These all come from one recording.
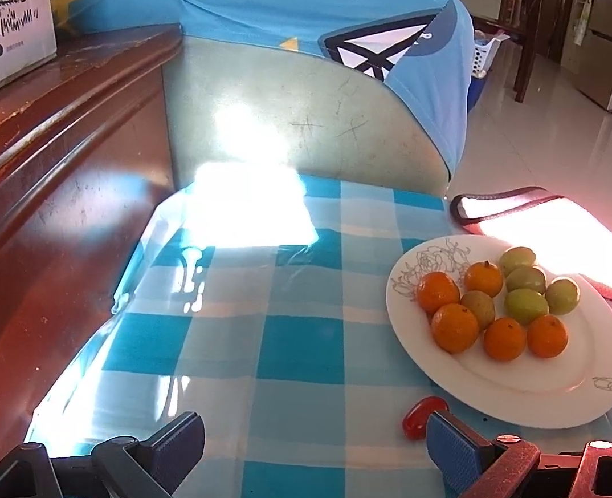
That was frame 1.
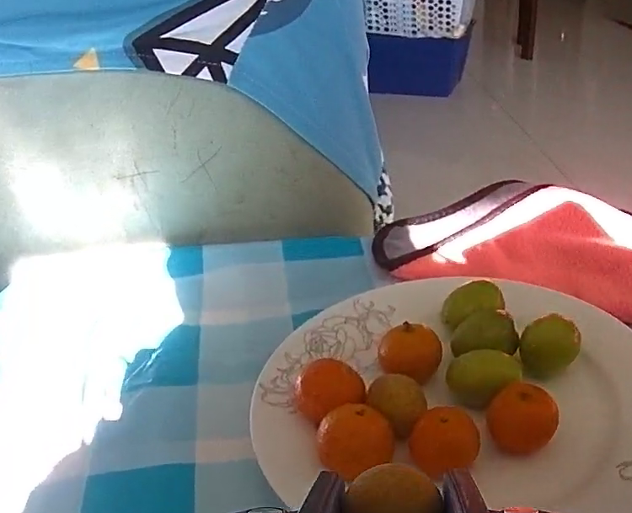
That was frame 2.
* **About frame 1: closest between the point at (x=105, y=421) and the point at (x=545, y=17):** point at (x=105, y=421)
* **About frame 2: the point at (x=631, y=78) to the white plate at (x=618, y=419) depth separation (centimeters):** 179
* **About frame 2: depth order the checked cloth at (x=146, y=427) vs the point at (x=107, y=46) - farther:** point at (x=107, y=46)
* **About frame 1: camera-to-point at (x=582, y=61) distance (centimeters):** 269
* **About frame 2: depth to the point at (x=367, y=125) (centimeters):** 44
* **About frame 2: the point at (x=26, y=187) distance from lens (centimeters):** 42
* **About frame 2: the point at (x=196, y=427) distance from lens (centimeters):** 30
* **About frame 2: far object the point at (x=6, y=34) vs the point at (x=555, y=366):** point at (x=6, y=34)
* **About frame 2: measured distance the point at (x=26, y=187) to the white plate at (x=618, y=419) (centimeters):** 41
